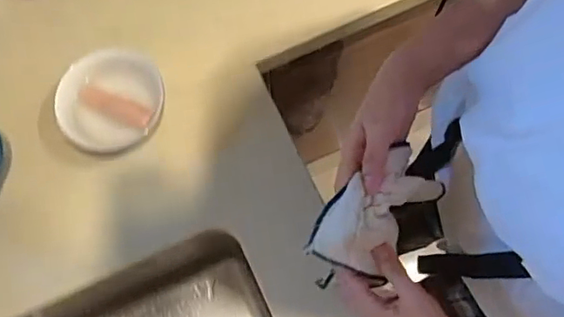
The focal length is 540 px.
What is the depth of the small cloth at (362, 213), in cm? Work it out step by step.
Edges: (408, 142), (331, 264)
Actual size ≈ 12.3 cm
Size in pixels = √((408 − 331)² + (264 − 142)²) = 144 px
Distance = focal length × actual size / size in pixels = 540 × 12.3 / 144 = 46.1 cm
